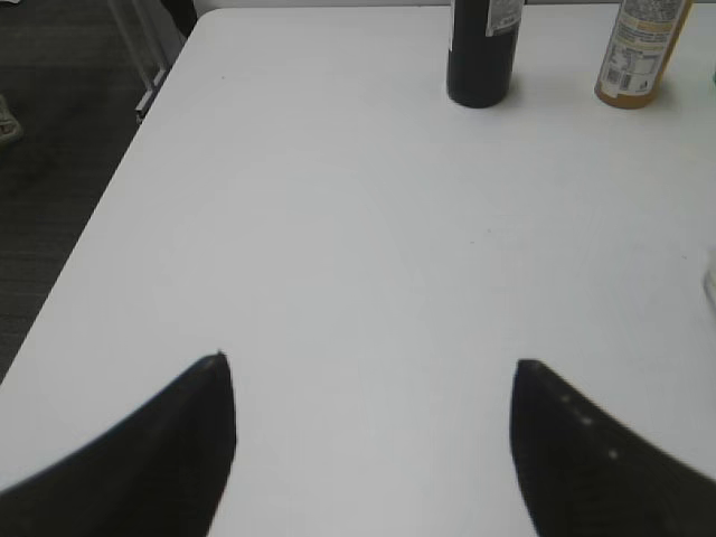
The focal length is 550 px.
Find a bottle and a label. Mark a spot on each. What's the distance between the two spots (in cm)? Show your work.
Bottle: pixel (647, 27), depth ~ 44.4 cm
Label: pixel (500, 25), depth ~ 45.7 cm
Difference in the image plane ~ 11.4 cm
Depth difference = 45.7 - 44.4 = 1.3 cm
Total distance = sqrt(difference in the image plane**2 + depth difference**2) = sqrt(11.4**2 + 1.3**2) = 11.5 cm
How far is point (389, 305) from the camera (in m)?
0.391
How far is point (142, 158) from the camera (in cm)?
51.8
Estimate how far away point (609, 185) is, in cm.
44.9
